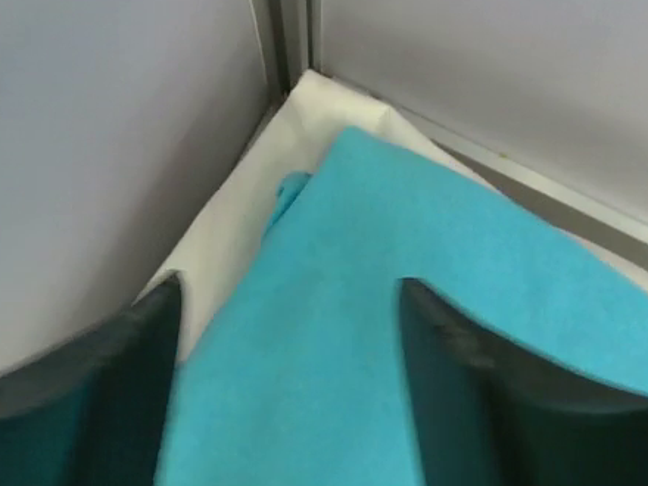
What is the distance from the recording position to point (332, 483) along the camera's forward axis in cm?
24.2

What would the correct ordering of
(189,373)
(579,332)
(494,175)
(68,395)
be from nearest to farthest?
(68,395)
(579,332)
(189,373)
(494,175)

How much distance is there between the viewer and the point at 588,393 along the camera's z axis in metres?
0.074

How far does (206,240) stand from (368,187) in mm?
82

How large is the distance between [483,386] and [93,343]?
2.45 inches

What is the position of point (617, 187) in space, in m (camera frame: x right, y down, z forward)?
(0.182, -0.034, 0.359)

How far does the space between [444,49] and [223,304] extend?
7.18 inches

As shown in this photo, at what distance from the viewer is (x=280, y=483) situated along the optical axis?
9.64 inches

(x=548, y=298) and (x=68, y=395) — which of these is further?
(x=548, y=298)

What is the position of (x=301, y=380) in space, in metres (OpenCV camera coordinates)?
(-0.010, 0.059, 0.250)

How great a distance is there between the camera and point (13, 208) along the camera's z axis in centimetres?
19.8

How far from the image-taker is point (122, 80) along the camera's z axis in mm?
219

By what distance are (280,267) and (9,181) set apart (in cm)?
11.5

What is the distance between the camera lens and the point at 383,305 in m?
0.249

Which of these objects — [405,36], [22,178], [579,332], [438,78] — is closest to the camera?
[22,178]

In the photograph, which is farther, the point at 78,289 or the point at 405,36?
the point at 405,36

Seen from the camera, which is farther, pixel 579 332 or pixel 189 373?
pixel 189 373

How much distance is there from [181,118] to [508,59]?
170 mm

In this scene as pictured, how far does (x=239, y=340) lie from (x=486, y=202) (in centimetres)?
12.4

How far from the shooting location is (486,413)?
82 mm

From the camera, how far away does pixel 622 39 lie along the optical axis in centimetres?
24.4

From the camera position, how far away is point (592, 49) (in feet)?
0.851

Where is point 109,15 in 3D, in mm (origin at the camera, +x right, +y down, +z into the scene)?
(-73, -78, 192)
